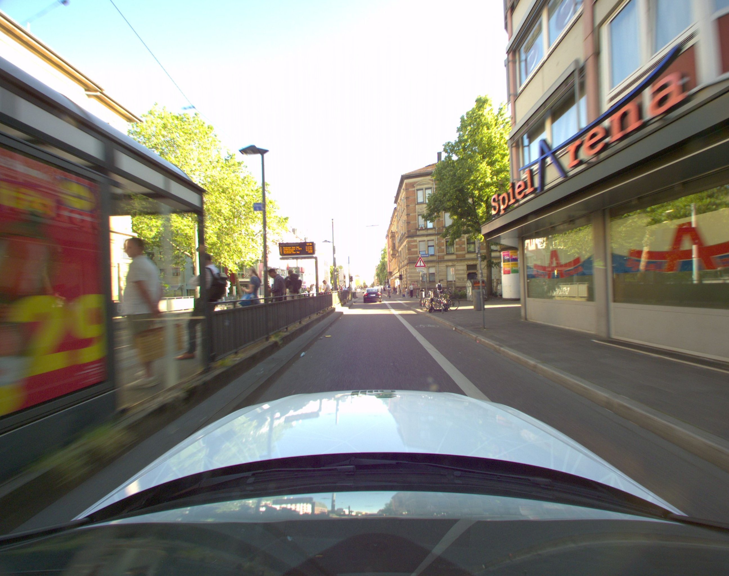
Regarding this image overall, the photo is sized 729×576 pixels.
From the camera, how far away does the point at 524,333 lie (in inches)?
293

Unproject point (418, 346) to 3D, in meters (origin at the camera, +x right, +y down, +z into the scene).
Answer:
(1.25, 1.51, 6.91)

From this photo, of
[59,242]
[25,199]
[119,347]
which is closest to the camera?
[25,199]

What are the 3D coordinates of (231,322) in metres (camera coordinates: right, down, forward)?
(-2.28, 0.59, 4.50)

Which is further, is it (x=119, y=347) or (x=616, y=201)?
(x=616, y=201)

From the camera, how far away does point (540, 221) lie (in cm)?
747

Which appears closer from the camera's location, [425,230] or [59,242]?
[59,242]

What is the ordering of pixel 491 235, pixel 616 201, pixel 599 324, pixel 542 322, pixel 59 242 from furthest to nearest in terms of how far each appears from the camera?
pixel 491 235 > pixel 542 322 > pixel 599 324 > pixel 616 201 > pixel 59 242

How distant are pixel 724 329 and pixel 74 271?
817 centimetres

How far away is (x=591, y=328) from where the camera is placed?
6.81 m

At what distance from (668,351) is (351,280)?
31260mm

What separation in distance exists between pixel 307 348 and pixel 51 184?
557 centimetres

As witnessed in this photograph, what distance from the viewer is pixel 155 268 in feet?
11.0

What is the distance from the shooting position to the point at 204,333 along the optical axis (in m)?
3.84

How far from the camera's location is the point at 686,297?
4.77 metres

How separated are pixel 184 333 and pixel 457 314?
11.6 m

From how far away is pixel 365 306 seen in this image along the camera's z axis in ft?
74.4

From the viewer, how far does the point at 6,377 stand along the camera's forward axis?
171 cm

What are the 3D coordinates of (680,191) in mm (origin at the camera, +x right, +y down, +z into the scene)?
(5926, -1789, 5205)

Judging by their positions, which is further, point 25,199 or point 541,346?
point 541,346

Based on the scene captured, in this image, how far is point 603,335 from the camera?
6323 mm

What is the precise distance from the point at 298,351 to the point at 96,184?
460 centimetres

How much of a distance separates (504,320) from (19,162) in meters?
11.1
